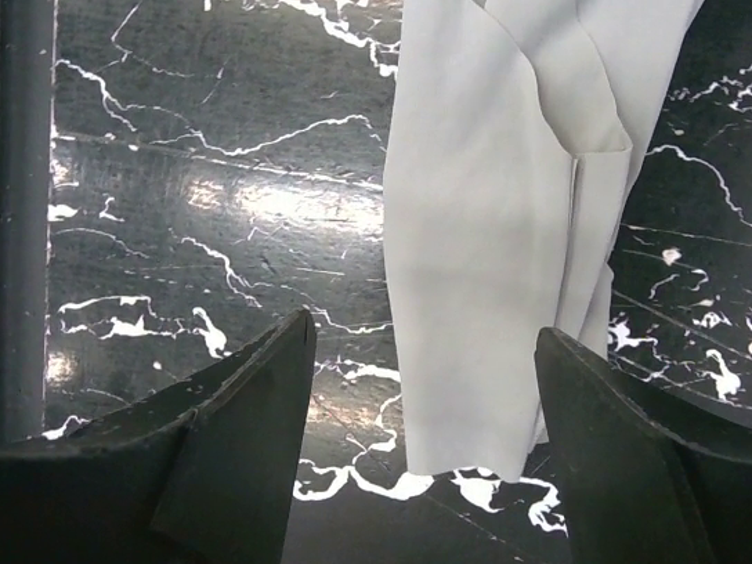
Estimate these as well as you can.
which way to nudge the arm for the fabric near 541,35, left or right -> Right.
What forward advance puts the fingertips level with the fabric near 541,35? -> 11.0 cm.
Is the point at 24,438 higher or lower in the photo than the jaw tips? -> Lower.
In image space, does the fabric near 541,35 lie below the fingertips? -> No.
